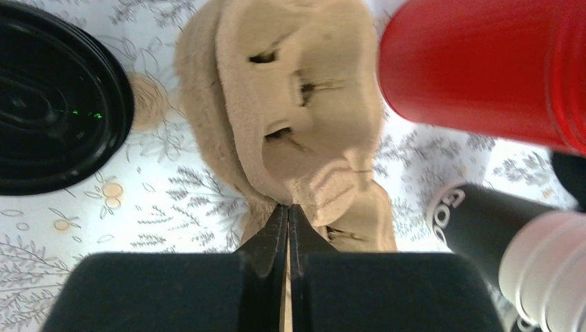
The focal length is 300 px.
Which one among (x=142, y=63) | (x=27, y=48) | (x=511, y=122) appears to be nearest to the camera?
(x=27, y=48)

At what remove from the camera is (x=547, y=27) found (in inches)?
4.72

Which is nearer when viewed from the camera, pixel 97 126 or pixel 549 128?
pixel 549 128

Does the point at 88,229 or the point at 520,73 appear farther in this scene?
the point at 88,229

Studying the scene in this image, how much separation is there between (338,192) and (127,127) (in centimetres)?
13.1

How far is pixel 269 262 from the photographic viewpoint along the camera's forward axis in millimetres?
76

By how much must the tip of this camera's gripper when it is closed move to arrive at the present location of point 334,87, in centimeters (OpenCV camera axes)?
(2.3, -6.1, 0.3)

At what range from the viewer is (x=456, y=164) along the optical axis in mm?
288

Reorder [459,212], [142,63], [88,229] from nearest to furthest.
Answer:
[142,63], [88,229], [459,212]

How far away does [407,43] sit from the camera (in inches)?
7.95

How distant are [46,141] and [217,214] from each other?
4.68 inches

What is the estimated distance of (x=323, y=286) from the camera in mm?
33

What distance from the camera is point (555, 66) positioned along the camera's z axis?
0.120 metres

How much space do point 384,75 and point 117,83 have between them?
184 mm

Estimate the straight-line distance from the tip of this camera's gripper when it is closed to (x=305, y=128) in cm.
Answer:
4.4

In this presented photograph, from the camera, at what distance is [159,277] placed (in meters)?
0.032

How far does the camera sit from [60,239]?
212 mm

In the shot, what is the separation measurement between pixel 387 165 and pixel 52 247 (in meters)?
0.270

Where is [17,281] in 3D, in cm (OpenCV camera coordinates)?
(-19.9, 8.1, 21.2)

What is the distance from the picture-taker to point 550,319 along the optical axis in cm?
17.5

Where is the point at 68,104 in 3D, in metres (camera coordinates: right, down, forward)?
(-0.117, -0.033, 0.153)

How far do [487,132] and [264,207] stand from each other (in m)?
0.145

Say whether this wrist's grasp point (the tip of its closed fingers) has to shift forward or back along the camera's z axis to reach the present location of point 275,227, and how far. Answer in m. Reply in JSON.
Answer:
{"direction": "back", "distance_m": 0.042}

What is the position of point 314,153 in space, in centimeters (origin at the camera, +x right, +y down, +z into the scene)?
(1.0, -0.8, 15.3)

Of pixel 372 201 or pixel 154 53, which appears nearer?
pixel 372 201

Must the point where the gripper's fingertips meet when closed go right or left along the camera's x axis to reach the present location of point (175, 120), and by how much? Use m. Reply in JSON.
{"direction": "left", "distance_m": 0.082}

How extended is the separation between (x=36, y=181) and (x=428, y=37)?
0.773 ft
